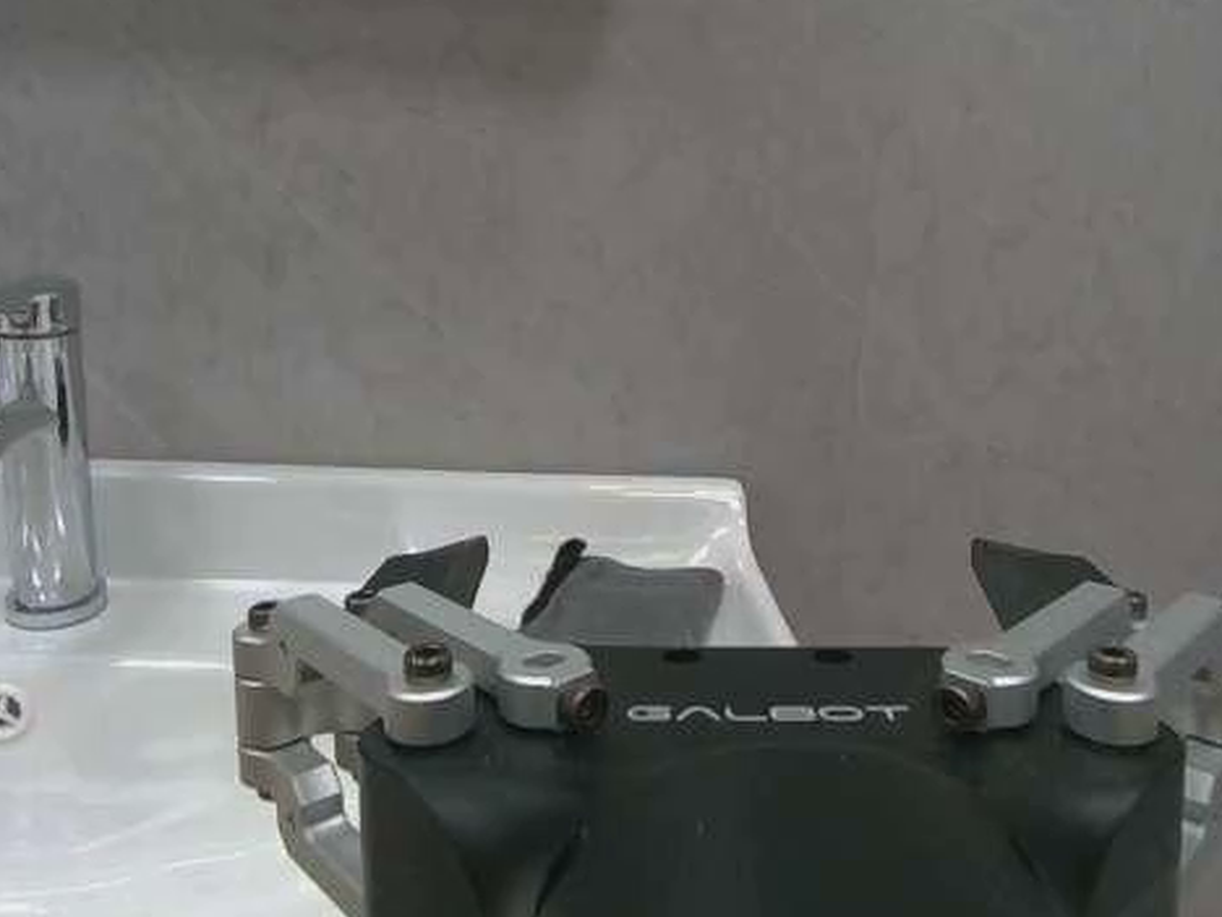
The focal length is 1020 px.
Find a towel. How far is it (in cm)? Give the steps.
Location: (622, 599)
Opposite edges: (542, 585), (710, 621)
Size in pixels = √((710 - 542)² + (621 - 585)²) = 172 px
Actual size ≈ 9.7 cm
Depth = focal length · actual size / size in pixels = 1020 · 9.7 / 172 = 57.5 cm
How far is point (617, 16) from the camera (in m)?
0.637
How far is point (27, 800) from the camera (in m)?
0.525
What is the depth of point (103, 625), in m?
0.572
